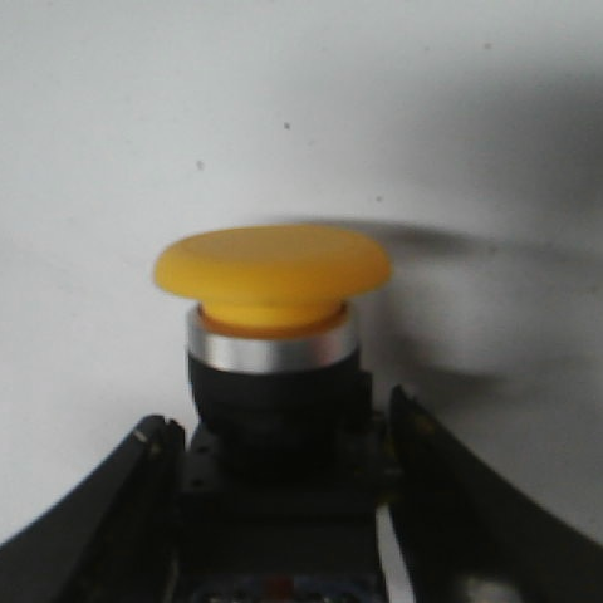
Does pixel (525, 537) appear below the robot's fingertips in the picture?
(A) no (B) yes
B
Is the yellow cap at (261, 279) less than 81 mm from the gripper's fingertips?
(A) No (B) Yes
B
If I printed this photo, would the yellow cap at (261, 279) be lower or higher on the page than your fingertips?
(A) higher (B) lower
A
